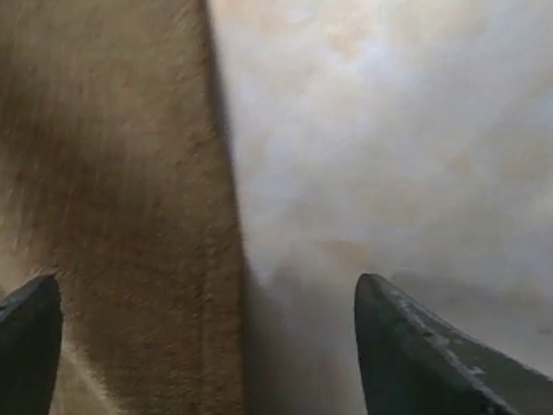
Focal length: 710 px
**Question:** depth from camera for point (436, 150)
Answer in millimetres. Return JSON.
**Answer:** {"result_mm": 137}

**Question:** what depth is point (544, 88) at
Answer in millimetres. Return JSON.
**Answer:** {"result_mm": 122}

**Question:** Please tell me the depth of point (337, 43) as seen from the camera. Answer in millimetres. Return JSON.
**Answer:** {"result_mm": 144}

**Question:** What distance is point (274, 353) from the camera at in millimetres? Return JSON.
**Answer:** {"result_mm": 180}

**Question:** which one is more distant point (259, 178) or point (430, 205)
Return JSON.
**Answer:** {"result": "point (259, 178)"}

**Question:** Please report the distance between the lens and point (423, 292). Answer in millimetres. Return JSON.
**Answer:** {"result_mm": 148}

**Question:** Between point (423, 292) and point (436, 150), how far is it in millimetres? Return JSON.
**Answer:** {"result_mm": 30}

